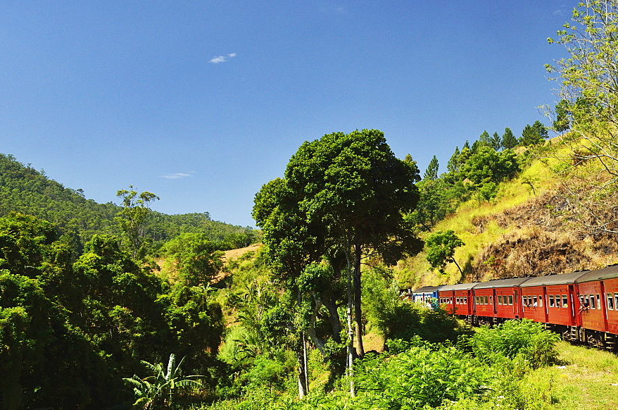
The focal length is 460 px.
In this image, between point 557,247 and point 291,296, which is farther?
point 557,247

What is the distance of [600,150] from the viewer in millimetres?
13682

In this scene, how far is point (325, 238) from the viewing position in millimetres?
22183

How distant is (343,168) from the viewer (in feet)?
61.8

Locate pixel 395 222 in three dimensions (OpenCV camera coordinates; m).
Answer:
(3.97, 0.82, 21.00)

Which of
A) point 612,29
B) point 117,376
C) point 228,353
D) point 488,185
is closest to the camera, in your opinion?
point 612,29

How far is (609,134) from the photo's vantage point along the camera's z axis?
547 inches

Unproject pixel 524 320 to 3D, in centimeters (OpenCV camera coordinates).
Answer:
(760, 409, 1595)

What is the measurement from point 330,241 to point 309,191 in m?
3.52

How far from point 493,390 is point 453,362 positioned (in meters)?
2.02

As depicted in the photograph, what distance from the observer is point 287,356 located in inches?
1113

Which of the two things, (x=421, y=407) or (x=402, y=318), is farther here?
(x=402, y=318)

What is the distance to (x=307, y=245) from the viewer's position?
70.3ft

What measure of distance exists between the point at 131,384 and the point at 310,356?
407 inches

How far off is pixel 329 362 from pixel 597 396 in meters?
14.2

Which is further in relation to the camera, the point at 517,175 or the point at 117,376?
the point at 517,175

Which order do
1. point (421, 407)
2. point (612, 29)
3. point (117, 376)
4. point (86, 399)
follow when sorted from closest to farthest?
point (421, 407) → point (612, 29) → point (86, 399) → point (117, 376)

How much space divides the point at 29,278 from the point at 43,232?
6.49m

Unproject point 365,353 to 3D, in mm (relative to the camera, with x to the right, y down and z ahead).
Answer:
(2912, 7588, 23393)

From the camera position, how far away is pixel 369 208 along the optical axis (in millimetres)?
18951

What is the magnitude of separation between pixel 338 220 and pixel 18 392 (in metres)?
12.4

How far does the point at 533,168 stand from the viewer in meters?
55.3

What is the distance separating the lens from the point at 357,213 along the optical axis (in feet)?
61.6
